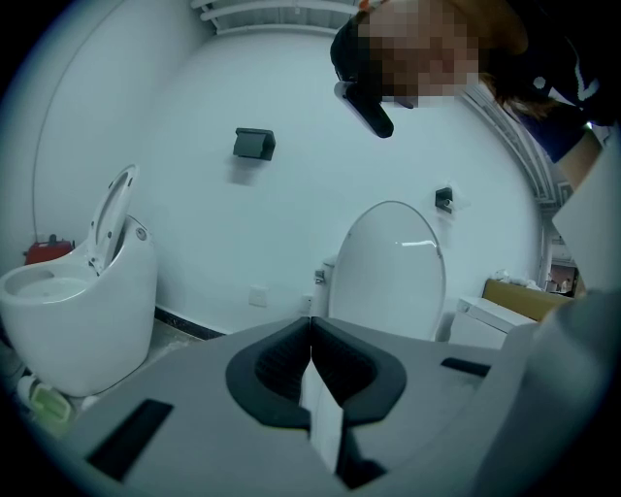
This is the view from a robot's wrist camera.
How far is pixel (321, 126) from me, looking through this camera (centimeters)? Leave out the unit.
68.7
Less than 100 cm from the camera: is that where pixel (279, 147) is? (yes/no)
yes
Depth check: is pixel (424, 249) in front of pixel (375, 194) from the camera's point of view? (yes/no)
yes
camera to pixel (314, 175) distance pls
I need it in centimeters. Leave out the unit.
69.1
